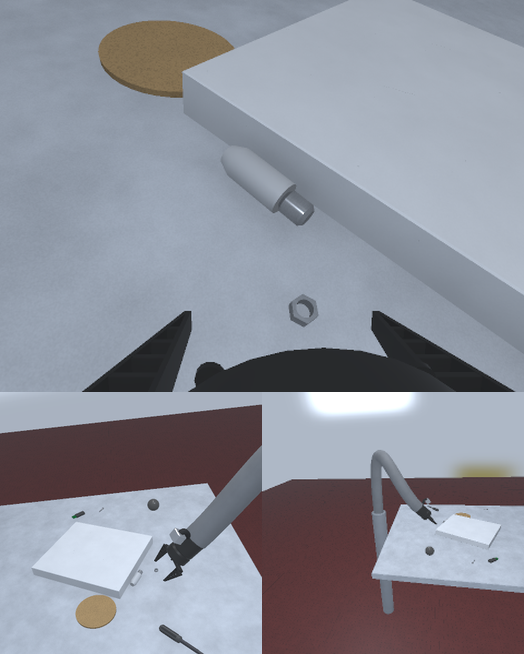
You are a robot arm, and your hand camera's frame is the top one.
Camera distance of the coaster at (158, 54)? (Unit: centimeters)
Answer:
approximately 20 cm
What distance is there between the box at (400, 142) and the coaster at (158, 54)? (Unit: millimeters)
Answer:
approximately 162 mm
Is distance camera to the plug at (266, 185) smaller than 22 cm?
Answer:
yes
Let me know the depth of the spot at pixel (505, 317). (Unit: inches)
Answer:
approximately 5 in
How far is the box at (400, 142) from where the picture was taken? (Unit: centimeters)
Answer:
approximately 15 cm
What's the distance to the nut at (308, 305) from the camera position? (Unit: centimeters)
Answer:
approximately 12 cm
